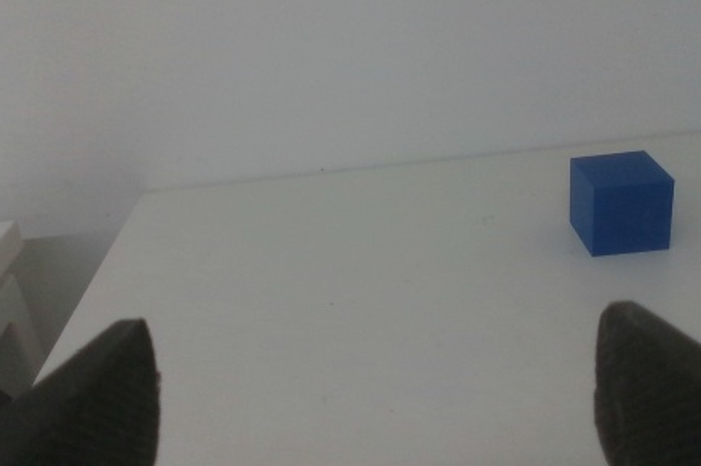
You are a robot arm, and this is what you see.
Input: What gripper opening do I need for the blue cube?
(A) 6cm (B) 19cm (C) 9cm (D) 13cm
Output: A
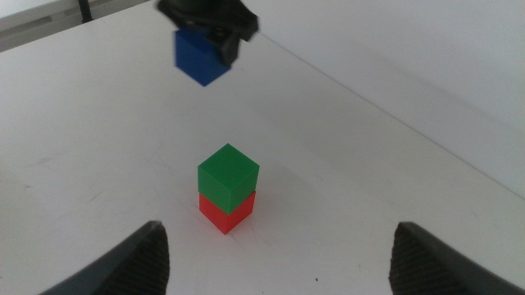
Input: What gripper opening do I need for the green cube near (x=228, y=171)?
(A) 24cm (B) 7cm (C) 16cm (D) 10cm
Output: B
